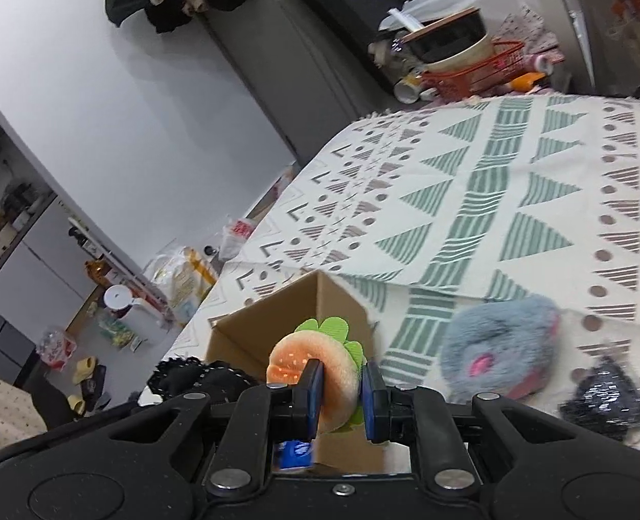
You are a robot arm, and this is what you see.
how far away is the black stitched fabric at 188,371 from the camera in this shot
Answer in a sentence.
From the viewpoint of this photo, the black stitched fabric at 188,371 is 219 mm away.
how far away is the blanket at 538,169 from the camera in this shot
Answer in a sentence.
From the viewpoint of this photo, the blanket at 538,169 is 408 mm away.
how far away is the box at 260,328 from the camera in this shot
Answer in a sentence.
From the viewpoint of this photo, the box at 260,328 is 415 mm away.
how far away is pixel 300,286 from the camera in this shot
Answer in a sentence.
From the viewpoint of this photo, pixel 300,286 is 376 mm away.
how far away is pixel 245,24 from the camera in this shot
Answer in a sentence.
From the viewpoint of this photo, pixel 245,24 is 1343 mm away.
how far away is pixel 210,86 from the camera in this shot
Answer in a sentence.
From the viewpoint of this photo, pixel 210,86 is 1526 mm away.
